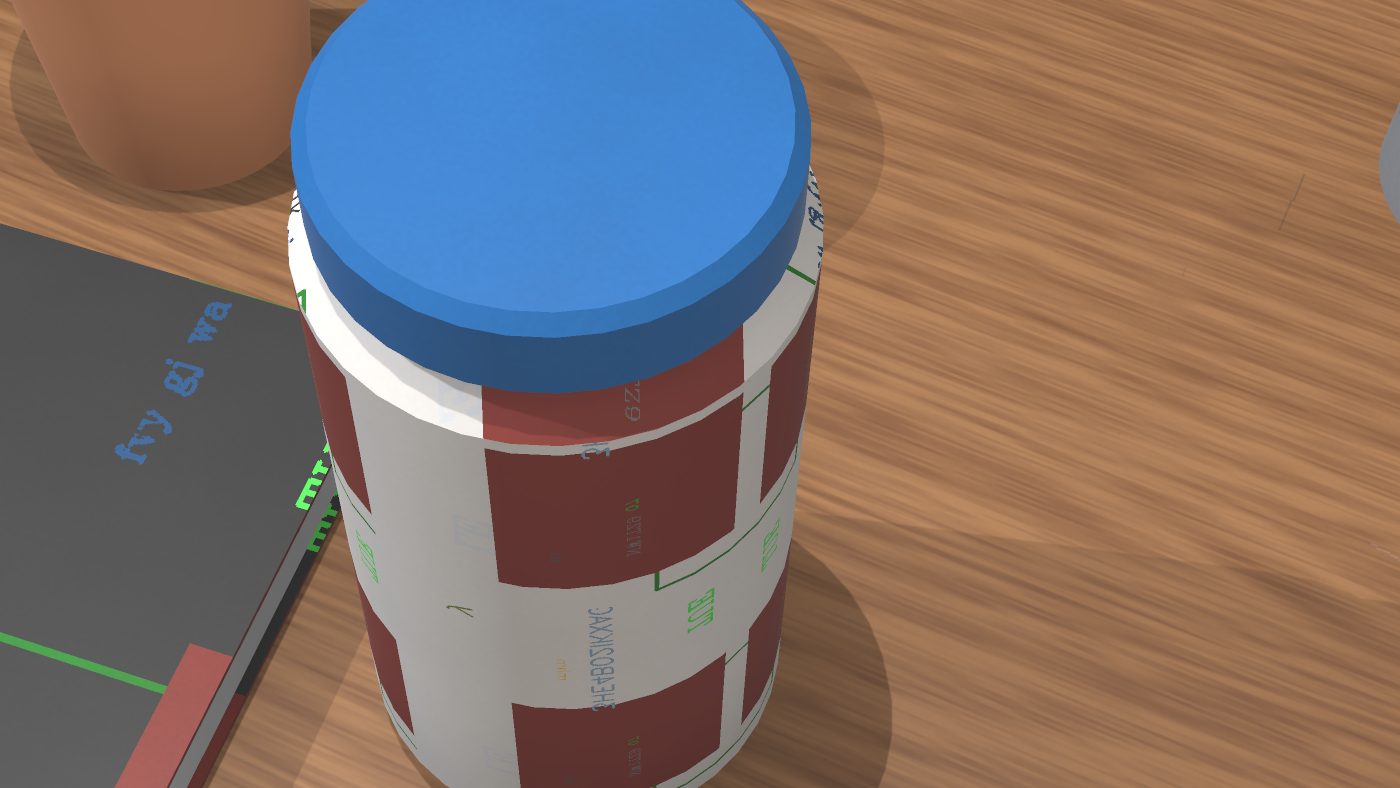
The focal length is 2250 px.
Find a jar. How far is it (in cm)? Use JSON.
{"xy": [562, 371], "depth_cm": 25.4}
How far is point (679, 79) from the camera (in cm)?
26.7
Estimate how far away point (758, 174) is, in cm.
25.9
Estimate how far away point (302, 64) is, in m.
0.426
